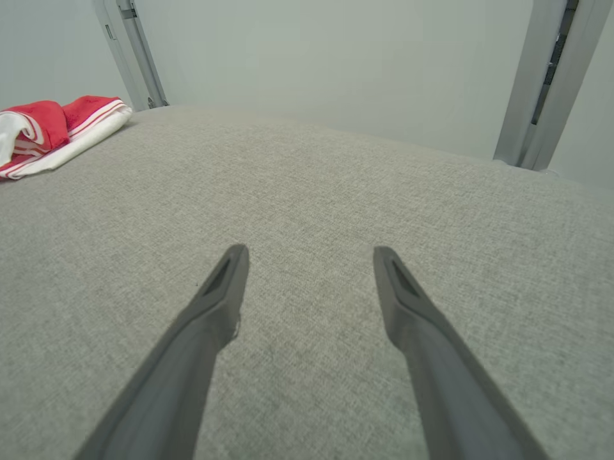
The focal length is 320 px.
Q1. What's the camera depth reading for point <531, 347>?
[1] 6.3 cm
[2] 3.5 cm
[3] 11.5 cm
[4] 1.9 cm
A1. 3

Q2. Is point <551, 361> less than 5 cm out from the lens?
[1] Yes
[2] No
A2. 2

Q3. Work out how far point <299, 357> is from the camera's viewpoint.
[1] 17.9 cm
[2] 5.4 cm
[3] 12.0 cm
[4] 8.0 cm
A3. 3

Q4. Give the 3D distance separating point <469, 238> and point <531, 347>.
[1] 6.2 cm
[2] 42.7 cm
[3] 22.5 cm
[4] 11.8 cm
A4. 1

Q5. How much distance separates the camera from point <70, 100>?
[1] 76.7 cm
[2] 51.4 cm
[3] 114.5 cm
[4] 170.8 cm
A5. 1

